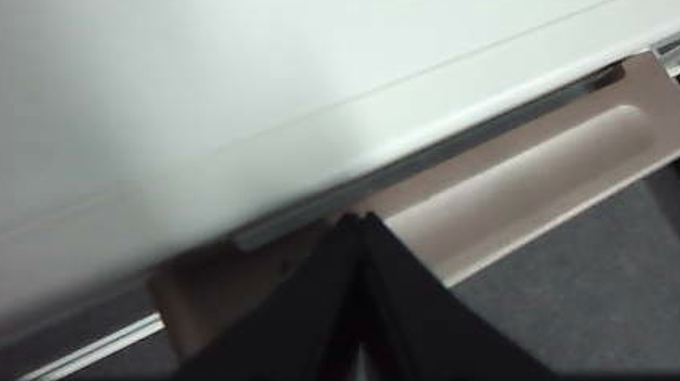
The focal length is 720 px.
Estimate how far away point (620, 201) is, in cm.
41.0
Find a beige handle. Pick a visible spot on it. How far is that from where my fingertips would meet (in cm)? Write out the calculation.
Where the fingertips would meet: at (364, 265), depth: about 12.3 cm
Beige handle: at (486, 201), depth: about 14.8 cm
Ahead = object depth - fingertip depth = 14.8 - 12.3 = 2.5 cm
Right of the fingertips: about 2.5 cm
Down from the fingertips: about -0.7 cm
Distance = sqrt(ahead^2 + right^2 + down^2) = sqrt(2.5^2 + 2.5^2 + (-0.7)^2) = 3.6 cm
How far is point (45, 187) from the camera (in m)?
0.116
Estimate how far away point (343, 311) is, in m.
0.102
